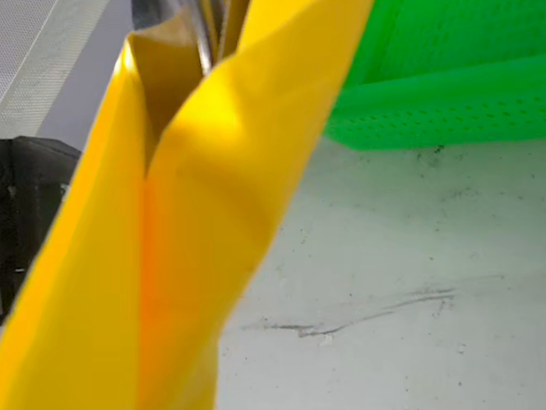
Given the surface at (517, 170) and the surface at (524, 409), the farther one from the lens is the surface at (517, 170).
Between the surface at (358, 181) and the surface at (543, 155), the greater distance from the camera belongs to the surface at (358, 181).
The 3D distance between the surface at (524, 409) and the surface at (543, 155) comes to 122 mm.
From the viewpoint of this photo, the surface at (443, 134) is 359 mm away.
